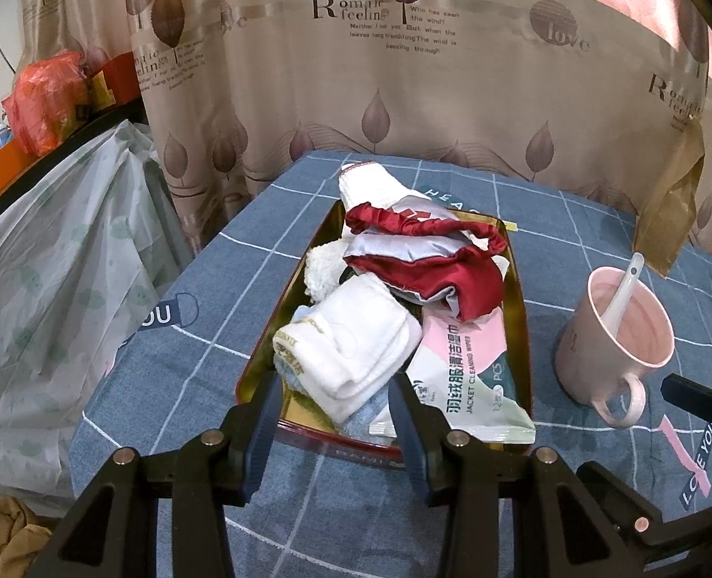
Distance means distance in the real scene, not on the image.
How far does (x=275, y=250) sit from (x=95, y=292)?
0.49 metres

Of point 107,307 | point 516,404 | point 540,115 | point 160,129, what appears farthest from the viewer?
point 107,307

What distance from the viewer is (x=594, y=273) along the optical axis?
186mm

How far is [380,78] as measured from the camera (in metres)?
0.40

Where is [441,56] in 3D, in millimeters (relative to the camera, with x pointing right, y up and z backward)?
(135, 345, -345)

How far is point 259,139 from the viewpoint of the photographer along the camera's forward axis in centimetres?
49.5

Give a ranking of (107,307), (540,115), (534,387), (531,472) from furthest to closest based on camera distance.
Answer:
1. (107,307)
2. (540,115)
3. (534,387)
4. (531,472)

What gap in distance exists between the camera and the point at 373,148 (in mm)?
506

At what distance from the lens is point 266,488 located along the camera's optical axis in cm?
16.5

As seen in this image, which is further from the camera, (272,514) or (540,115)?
(540,115)

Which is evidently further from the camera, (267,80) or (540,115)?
(267,80)

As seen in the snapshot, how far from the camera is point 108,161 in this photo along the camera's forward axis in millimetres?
446

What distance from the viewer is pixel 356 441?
0.489 feet

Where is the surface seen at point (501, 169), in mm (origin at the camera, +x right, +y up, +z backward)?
(254, 205, -459)

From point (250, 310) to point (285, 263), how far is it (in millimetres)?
69

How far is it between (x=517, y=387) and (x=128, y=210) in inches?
28.45

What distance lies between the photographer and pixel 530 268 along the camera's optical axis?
0.30 metres

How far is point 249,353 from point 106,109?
72.5 cm

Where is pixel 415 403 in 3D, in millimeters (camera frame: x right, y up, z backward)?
(20, -38, -95)

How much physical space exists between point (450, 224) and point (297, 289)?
125 millimetres

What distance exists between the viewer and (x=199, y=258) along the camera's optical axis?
31.0 centimetres

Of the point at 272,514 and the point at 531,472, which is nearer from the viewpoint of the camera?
the point at 531,472

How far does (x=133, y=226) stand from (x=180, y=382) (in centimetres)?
50.0
